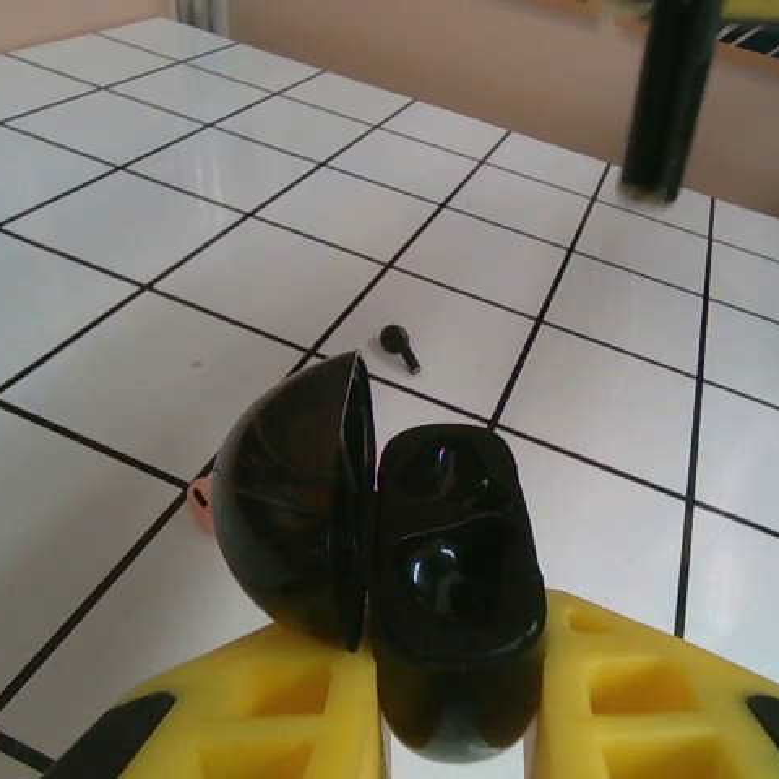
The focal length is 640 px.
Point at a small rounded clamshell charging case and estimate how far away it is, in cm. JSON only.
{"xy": [426, 555], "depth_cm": 7.7}
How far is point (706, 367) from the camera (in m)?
0.387
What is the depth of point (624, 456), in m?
0.318
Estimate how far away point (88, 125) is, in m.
0.466
